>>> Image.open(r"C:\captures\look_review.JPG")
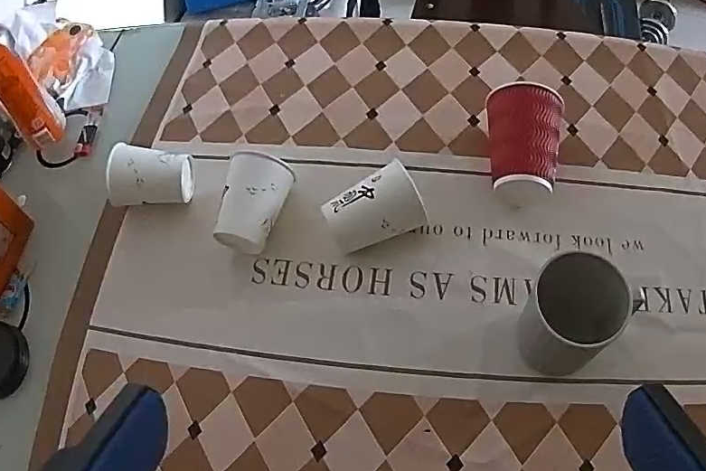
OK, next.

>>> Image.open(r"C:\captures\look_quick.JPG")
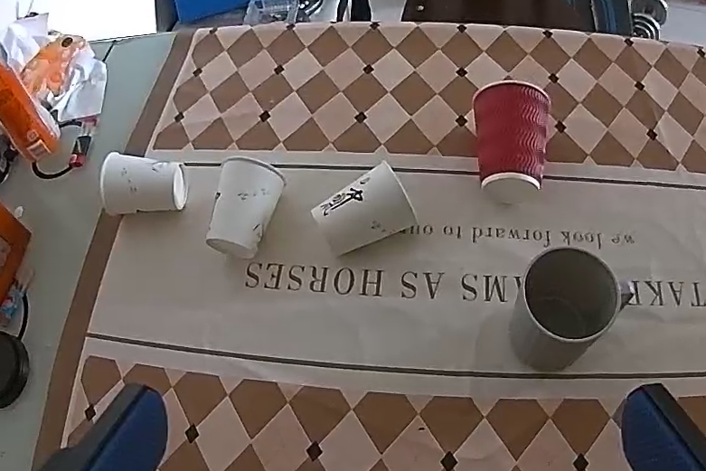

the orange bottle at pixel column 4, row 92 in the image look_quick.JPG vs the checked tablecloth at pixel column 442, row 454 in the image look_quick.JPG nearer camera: the checked tablecloth
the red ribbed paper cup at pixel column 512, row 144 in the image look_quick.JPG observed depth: 558 mm
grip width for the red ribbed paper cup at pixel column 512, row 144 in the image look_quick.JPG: 78 mm
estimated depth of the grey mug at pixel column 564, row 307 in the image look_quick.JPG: 496 mm
